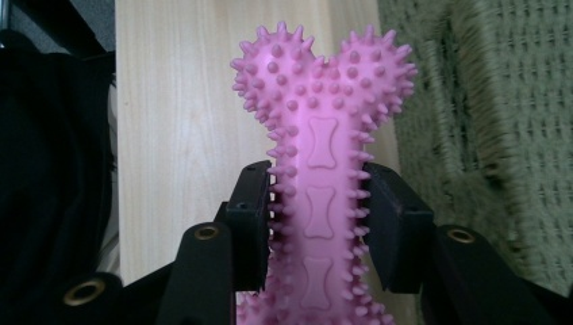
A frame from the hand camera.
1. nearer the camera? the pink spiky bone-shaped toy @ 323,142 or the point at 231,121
pink spiky bone-shaped toy @ 323,142
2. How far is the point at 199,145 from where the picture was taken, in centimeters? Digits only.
24.9
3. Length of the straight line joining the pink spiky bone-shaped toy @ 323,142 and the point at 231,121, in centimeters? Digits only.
18.6
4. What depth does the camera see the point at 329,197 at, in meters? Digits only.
0.075
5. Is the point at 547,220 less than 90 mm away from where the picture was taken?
no
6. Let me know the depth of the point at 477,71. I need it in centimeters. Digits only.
12.7
